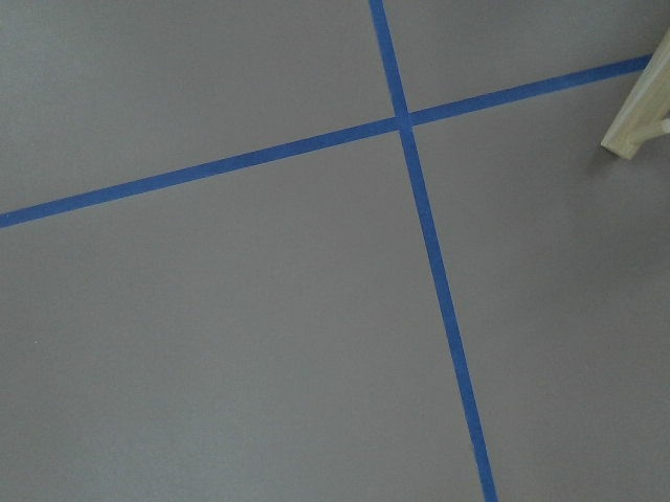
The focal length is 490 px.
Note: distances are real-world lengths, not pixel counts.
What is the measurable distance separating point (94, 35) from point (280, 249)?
20.1cm

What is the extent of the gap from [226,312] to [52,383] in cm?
14.3

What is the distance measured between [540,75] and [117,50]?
30.2 cm

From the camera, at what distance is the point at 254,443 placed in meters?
0.37

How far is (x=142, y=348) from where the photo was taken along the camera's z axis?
0.36 metres

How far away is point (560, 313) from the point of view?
0.36 metres

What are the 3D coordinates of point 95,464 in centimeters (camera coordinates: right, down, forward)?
(-18.3, 16.2, 37.2)

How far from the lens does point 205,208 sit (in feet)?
1.17

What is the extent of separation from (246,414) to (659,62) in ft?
1.29

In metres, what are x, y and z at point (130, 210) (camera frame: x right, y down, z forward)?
(-0.150, -0.032, 0.356)

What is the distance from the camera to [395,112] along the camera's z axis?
34.9 centimetres

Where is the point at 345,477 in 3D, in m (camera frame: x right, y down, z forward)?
(0.008, 0.171, 0.372)

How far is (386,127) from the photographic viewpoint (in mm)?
350

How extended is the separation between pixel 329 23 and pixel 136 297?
243mm

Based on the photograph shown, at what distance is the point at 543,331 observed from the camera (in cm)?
36.2

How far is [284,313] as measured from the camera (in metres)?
0.36

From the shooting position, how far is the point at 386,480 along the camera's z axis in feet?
1.22

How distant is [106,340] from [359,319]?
0.19 meters
